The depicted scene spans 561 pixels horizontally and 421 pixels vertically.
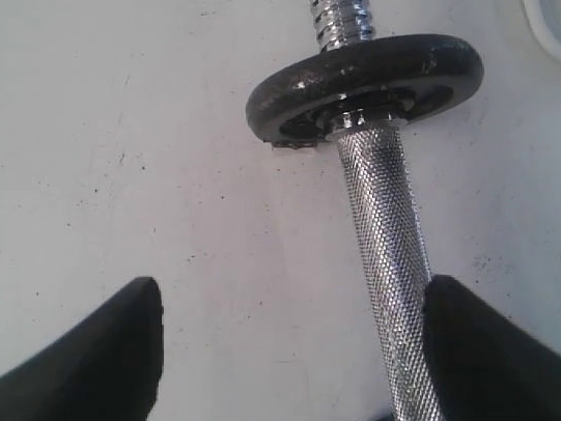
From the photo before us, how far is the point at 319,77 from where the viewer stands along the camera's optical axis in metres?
0.158

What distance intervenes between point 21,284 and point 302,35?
0.173m

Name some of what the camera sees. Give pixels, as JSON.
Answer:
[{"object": "chrome dumbbell bar", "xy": [386, 230]}]

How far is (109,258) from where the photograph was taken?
0.750 ft

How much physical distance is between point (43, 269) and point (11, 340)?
3.1 centimetres

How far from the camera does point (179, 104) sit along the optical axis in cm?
23.9

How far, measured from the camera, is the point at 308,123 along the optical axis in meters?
0.190

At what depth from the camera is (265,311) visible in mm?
239

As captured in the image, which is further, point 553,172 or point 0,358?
point 553,172

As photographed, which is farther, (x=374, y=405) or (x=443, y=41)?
(x=374, y=405)

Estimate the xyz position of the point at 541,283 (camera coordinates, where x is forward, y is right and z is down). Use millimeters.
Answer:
(249, 125, 35)

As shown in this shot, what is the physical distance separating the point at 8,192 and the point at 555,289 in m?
0.254

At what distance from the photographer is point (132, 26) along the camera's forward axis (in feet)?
0.783

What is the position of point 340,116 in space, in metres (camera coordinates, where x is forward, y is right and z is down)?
(0.174, 0.021, -0.032)

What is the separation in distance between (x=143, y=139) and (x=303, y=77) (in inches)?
4.06

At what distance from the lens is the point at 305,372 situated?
24.1 cm

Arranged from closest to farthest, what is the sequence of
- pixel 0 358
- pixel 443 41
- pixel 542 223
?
pixel 443 41
pixel 0 358
pixel 542 223

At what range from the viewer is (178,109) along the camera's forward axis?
9.41 inches
